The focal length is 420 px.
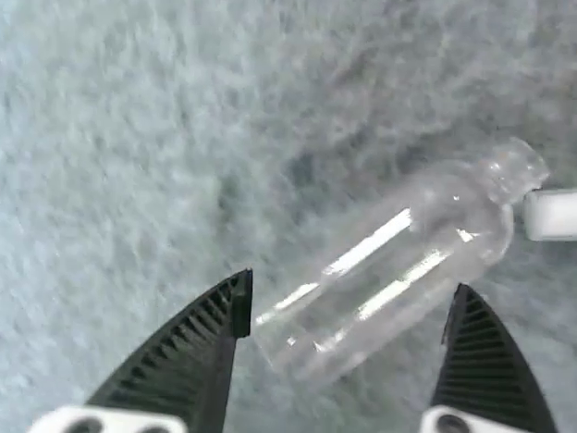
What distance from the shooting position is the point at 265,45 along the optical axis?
0.198 metres

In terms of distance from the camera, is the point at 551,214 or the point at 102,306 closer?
the point at 551,214

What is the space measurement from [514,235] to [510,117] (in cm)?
4.6

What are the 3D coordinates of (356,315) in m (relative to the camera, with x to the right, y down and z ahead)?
(0.029, 0.043, 0.178)

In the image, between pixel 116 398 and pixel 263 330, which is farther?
pixel 263 330

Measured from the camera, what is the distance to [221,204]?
20.5cm

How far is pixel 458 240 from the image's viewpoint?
164mm

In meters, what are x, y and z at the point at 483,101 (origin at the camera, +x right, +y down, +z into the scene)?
(0.078, -0.046, 0.165)

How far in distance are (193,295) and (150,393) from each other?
129mm

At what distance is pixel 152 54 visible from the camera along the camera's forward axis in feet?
0.722

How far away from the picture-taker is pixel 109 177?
229 millimetres

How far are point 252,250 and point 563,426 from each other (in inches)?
5.62

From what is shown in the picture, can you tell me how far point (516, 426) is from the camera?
0.076m

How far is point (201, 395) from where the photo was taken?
8.3 centimetres

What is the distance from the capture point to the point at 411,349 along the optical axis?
0.172 meters

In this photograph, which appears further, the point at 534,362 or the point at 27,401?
the point at 27,401

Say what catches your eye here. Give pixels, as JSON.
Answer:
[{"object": "clear bottle", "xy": [393, 265]}]

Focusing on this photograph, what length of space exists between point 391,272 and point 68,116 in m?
0.197
